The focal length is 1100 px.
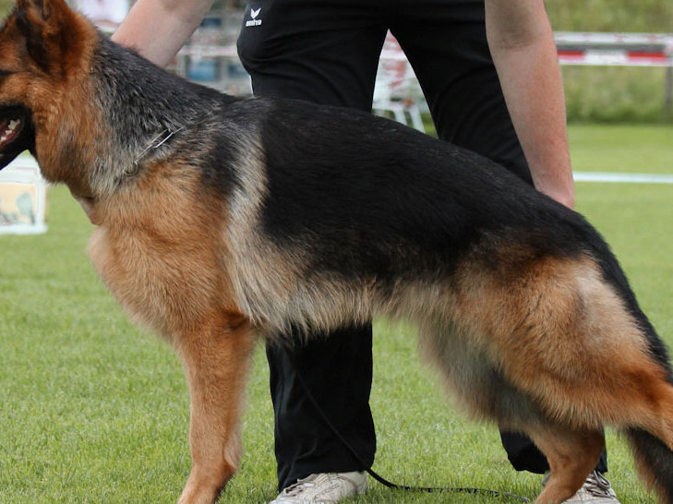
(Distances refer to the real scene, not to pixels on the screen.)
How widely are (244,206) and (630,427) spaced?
1.33 m

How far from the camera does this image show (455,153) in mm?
3308

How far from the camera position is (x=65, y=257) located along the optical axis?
25.8 feet

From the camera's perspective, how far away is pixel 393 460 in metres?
4.01

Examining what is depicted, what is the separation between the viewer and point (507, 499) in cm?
359

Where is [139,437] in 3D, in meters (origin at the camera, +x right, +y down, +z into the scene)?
(-0.72, 0.68, 4.05)

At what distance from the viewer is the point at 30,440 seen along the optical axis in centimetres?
393

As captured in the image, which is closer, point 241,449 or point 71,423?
point 241,449

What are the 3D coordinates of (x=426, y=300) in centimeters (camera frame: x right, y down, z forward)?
(26, 14, 326)

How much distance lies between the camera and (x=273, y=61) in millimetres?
3718

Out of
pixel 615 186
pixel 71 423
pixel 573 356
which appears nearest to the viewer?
pixel 573 356

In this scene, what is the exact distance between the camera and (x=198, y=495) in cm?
327

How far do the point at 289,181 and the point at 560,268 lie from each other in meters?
0.83

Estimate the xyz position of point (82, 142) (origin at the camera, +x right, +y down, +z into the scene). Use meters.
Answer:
(-0.76, -0.33, 3.29)

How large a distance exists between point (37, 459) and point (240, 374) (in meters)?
0.92

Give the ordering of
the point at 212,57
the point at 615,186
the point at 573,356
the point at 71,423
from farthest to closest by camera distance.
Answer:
the point at 212,57 → the point at 615,186 → the point at 71,423 → the point at 573,356

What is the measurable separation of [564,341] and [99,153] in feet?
4.86

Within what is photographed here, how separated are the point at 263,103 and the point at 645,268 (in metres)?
5.03

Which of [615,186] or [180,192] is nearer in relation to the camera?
[180,192]

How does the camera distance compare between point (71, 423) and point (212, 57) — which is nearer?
point (71, 423)

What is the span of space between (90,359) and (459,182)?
2521 millimetres

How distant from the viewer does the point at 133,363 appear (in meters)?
5.10

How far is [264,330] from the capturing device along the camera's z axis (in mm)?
3372
